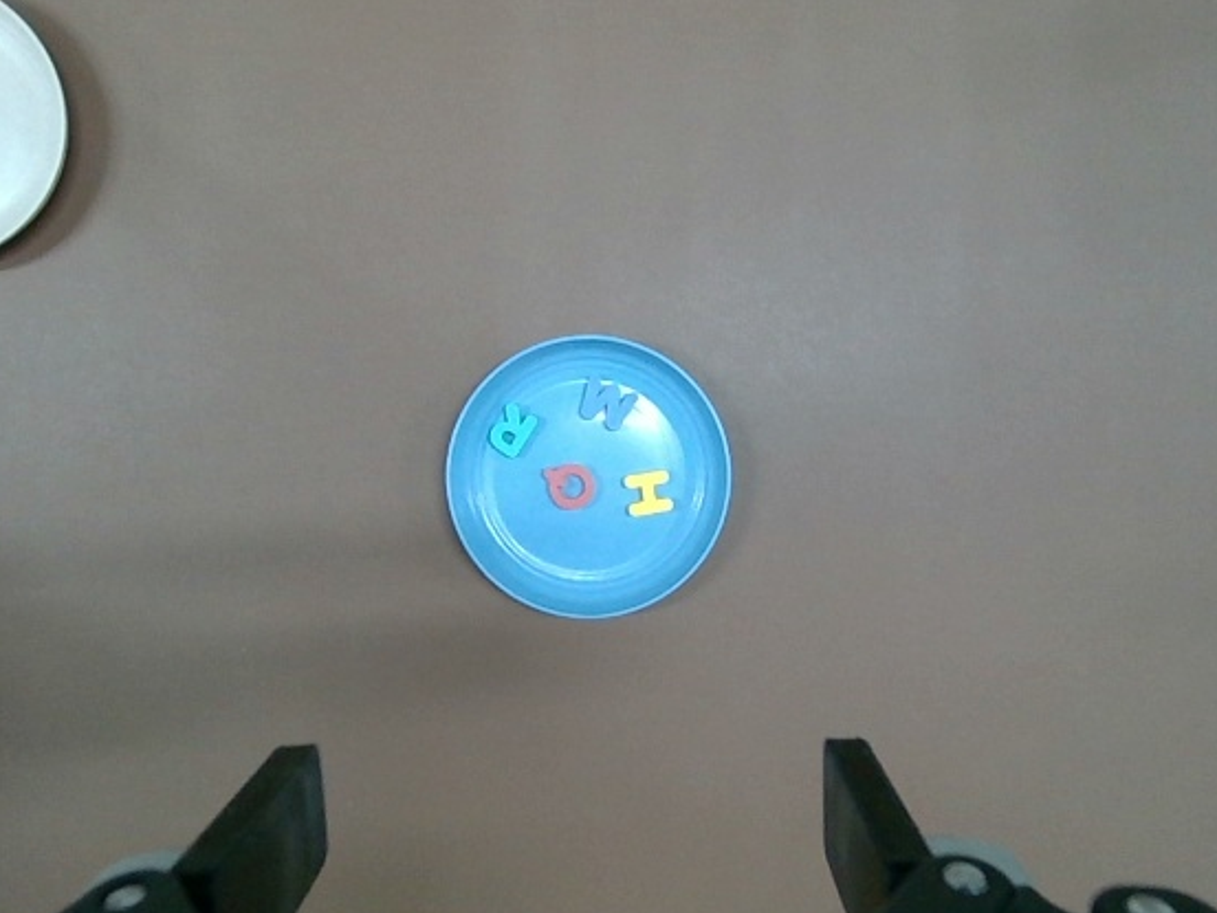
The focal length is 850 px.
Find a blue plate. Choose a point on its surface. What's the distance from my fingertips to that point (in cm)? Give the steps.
Where the fingertips would meet: pixel (575, 753), depth: about 16.4 cm
Blue plate: pixel (590, 452), depth: about 60.8 cm
Ahead = object depth - fingertip depth = 60.8 - 16.4 = 44.4 cm
Right of the fingertips: about -1.8 cm
Down from the fingertips: about -5.4 cm
Distance = sqrt(ahead^2 + right^2 + down^2) = sqrt(44.4^2 + (-1.8)^2 + (-5.4)^2) = 44.8 cm
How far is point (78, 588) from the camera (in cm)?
61.2
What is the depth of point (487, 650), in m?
0.618
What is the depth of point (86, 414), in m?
0.608
